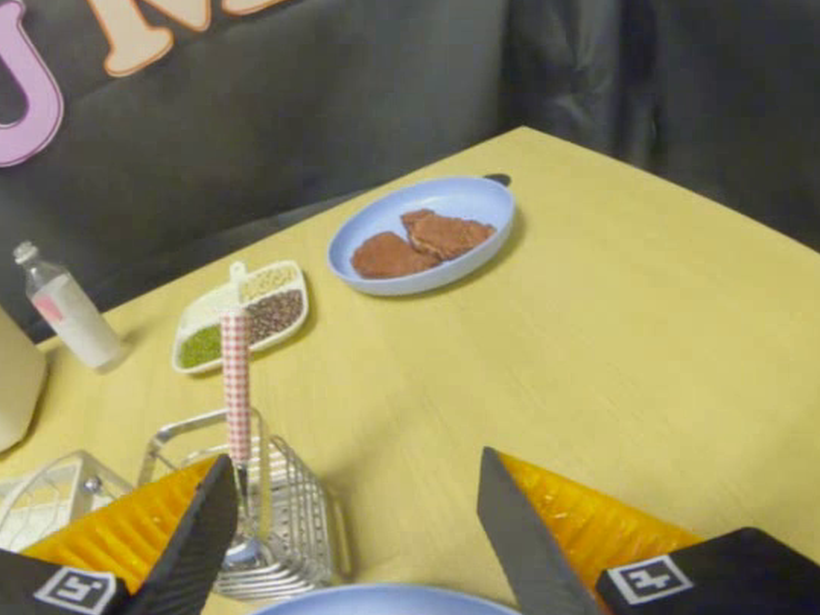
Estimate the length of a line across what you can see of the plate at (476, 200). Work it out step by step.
Actual span ≈ 20.2 cm
Edge pixels: (332, 267), (513, 206)
Span in the image = √((513 − 332)² + (267 − 206)²) = 191 px
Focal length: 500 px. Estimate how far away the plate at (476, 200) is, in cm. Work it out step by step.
Depth = focal length × actual span / span in the image = 500 × 20.2 / 191 = 52.9 cm
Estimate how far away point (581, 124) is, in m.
0.795
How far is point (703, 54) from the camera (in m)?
0.608
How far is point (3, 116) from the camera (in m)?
0.680
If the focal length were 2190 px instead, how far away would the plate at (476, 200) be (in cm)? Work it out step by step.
Depth = focal length × actual span / span in the image = 2190 × 20.2 / 191 = 231.6 cm
